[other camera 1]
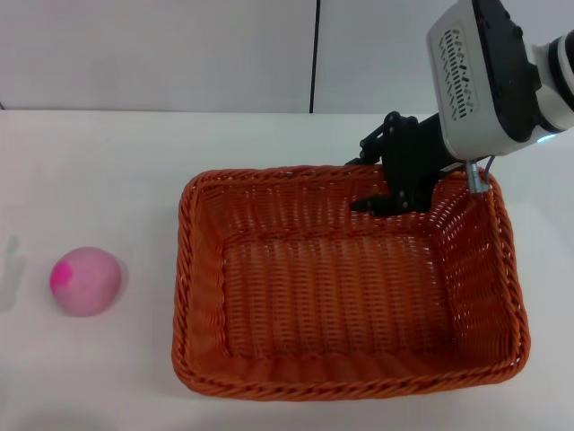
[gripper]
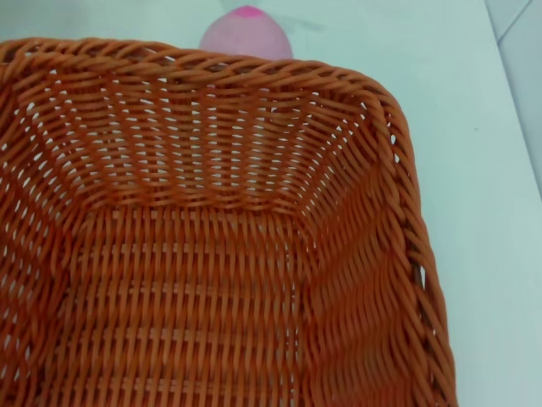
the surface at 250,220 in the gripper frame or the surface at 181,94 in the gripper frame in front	the surface at 181,94 in the gripper frame
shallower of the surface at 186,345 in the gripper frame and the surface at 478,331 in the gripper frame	the surface at 186,345 in the gripper frame
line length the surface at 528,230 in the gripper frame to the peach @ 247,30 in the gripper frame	26.3 cm
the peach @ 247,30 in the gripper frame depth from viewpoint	35.2 cm
